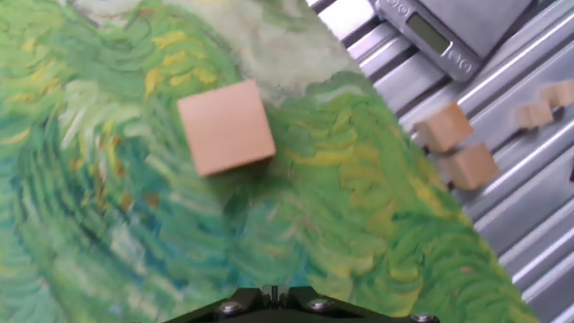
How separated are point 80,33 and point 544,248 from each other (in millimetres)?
449

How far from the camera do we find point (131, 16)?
395 millimetres

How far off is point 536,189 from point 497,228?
0.05 metres

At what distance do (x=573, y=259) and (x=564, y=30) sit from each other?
0.21m

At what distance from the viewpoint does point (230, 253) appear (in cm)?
39.9

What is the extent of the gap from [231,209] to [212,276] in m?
0.06

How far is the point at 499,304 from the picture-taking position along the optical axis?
42.1 cm

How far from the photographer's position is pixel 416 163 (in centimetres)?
41.5

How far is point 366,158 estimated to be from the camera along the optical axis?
0.41m

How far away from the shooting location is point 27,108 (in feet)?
1.27

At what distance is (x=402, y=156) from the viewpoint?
1.358ft

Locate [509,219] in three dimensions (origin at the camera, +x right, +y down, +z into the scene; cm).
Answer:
(20.1, 5.3, 42.5)

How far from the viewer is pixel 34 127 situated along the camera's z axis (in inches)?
15.24

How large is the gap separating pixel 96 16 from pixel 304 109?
0.19 m

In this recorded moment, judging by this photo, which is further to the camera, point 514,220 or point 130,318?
point 514,220

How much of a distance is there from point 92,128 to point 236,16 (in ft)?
0.51

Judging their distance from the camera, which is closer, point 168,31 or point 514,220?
point 168,31

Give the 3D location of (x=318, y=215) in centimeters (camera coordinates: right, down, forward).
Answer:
(2.8, 4.7, 40.7)

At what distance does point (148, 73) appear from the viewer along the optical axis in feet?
1.30

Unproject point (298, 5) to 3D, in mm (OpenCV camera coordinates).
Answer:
(10, -132, 396)

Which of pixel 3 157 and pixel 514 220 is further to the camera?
pixel 514 220
